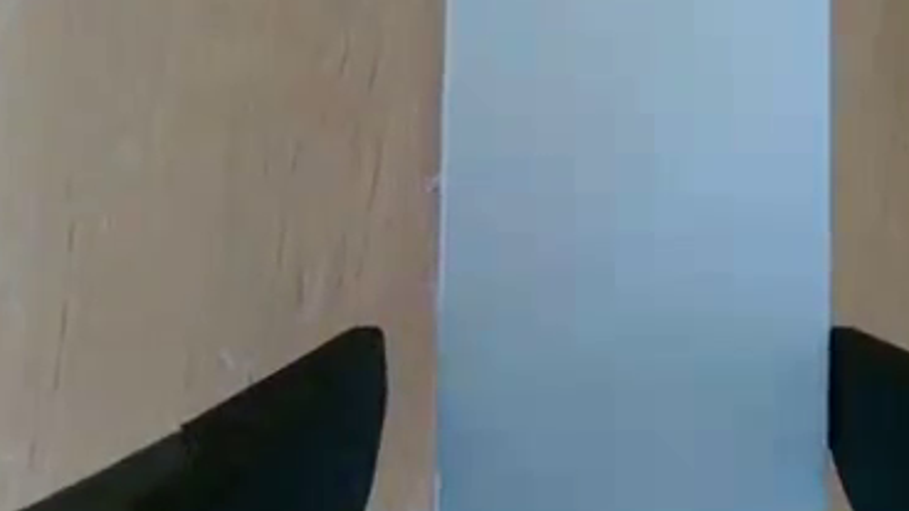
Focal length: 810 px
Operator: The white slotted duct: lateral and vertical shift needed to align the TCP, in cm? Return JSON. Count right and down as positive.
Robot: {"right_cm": 0, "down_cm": -2}
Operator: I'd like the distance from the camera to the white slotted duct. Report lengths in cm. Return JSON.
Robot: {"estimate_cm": 10}
